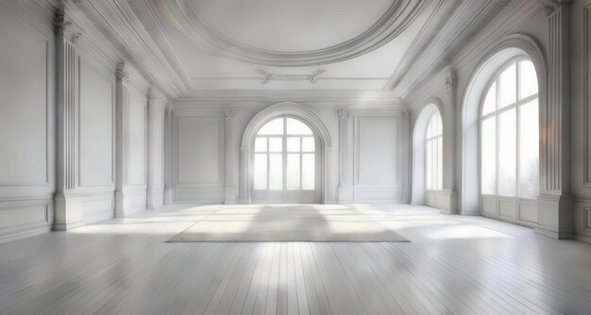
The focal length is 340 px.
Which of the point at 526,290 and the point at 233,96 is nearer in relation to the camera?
the point at 526,290

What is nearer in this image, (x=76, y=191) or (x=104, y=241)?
(x=104, y=241)

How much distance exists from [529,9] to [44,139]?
838 centimetres

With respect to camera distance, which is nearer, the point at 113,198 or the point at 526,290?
the point at 526,290

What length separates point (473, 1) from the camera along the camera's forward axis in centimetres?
579

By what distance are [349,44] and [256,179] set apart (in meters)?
6.25

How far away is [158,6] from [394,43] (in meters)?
5.14

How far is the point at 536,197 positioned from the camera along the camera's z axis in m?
5.68

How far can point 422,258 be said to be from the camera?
4.01 metres

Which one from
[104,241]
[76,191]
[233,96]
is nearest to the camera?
[104,241]

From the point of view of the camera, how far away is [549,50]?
5.30m

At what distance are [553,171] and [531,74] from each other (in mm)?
2060

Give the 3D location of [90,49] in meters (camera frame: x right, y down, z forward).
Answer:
(-4.18, -2.20, 6.95)

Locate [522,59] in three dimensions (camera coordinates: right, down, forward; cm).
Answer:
(433, -186, 651)

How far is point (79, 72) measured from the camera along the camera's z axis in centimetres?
657

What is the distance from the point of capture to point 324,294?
2809mm

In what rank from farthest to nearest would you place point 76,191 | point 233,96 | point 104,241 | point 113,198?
point 233,96
point 113,198
point 76,191
point 104,241

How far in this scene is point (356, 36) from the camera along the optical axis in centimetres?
795

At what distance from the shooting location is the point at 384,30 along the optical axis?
24.3 ft

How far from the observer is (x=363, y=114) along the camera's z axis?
40.9 ft

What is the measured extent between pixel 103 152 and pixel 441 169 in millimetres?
9037

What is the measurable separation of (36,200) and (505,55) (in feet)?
28.9

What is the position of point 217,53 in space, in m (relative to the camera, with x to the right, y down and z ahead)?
(-1.94, -2.60, 8.51)
